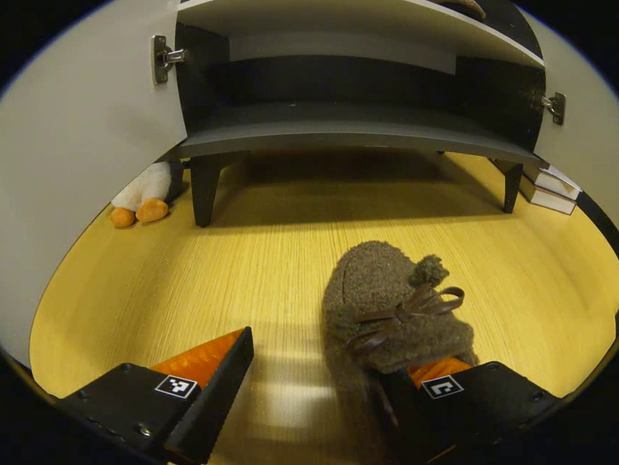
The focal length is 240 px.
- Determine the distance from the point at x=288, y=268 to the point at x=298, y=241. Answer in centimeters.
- Roughly 4.1 cm in a straight line.
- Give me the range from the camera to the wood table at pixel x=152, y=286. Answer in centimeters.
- Depth: 19.5 cm.
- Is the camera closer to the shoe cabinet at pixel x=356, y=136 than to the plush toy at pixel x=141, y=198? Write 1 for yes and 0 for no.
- 1
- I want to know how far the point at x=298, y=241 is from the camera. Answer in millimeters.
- 250 mm from the camera.
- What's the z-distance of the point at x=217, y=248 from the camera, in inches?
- I'd estimate 9.5 in.
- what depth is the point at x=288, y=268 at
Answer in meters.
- That's 0.221 m.
